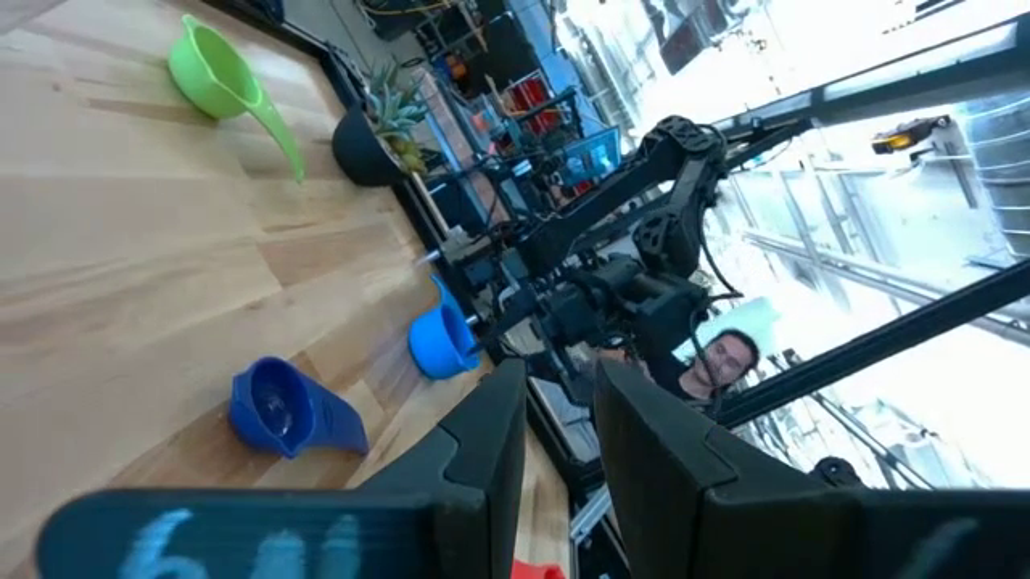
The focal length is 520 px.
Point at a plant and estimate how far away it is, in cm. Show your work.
Pixel: (398, 111)
Edges: (370, 118), (424, 118)
Size in the image = 424 - 370 = 54 px
Real size: about 6.3 cm
Distance from the camera = focal length * real size / size in the image = 520 * 6.3 / 54 = 60.7 cm
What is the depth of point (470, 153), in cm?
196.1
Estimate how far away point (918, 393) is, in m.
3.688
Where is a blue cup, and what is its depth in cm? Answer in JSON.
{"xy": [441, 340], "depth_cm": 52.6}
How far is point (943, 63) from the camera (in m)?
1.929
